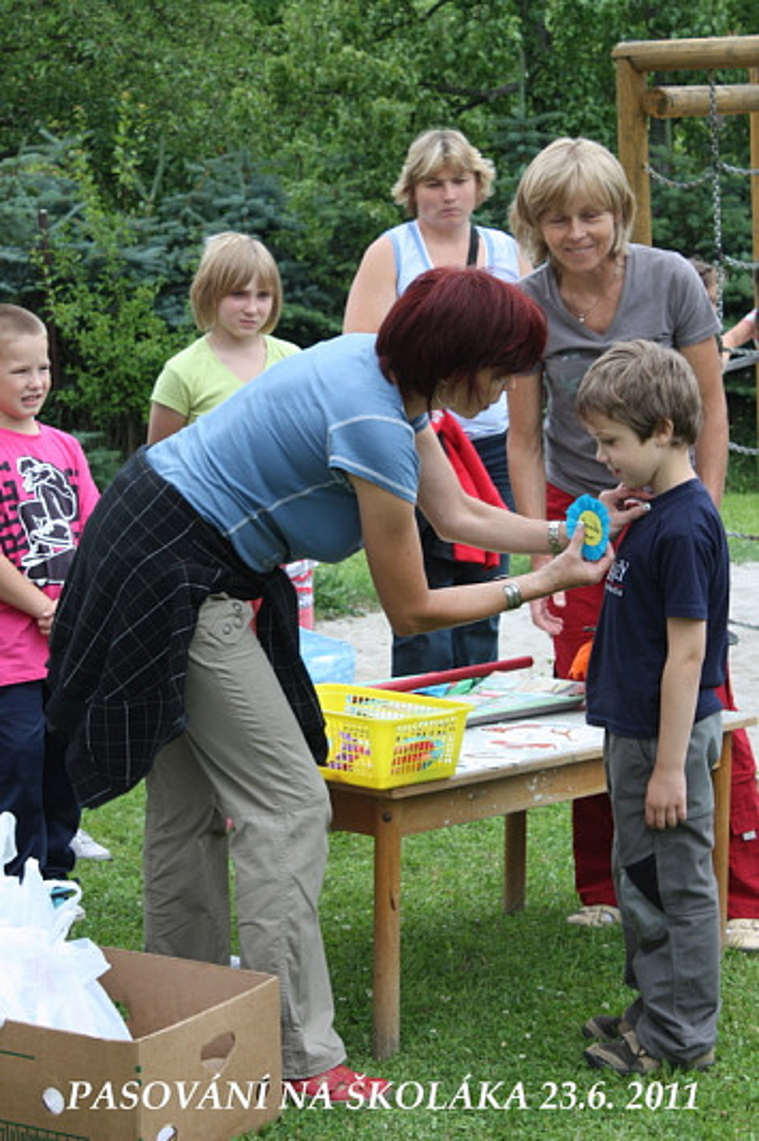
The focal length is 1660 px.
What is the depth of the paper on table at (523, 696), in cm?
427.3
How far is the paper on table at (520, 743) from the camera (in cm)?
392.2
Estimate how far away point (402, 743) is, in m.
3.51
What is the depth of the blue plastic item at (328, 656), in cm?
516.4
